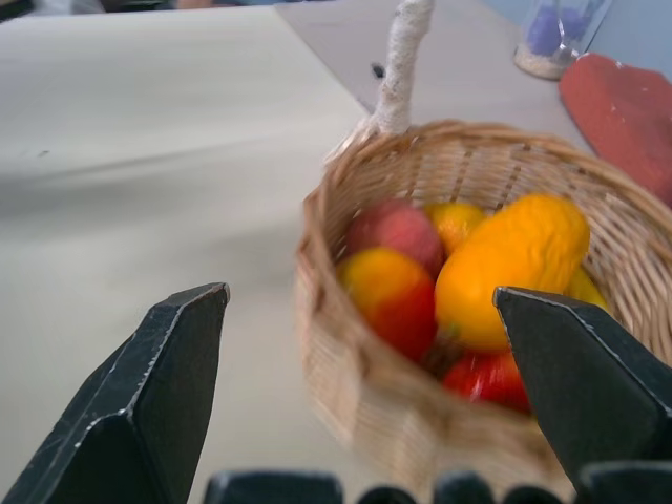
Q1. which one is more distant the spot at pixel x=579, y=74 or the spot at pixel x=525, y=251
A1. It's the spot at pixel x=579, y=74.

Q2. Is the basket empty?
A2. No, there is fruit in the basket.

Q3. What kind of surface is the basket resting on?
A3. A pale, smooth tabletop

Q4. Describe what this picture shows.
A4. A wicker basket holding red, yellow and orange fruit sits on a pale table, with two dark gripper fingers in the foreground.

